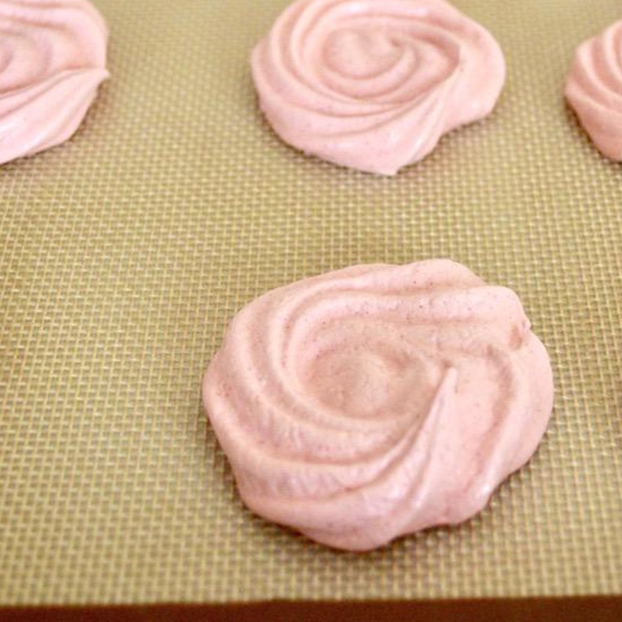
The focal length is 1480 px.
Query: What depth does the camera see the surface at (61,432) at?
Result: roughly 267 millimetres
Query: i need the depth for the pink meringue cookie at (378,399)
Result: roughly 259 millimetres
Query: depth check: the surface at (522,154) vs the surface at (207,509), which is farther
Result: the surface at (522,154)
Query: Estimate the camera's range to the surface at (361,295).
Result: roughly 272 millimetres
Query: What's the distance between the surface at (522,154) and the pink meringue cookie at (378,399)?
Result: roughly 75 millimetres
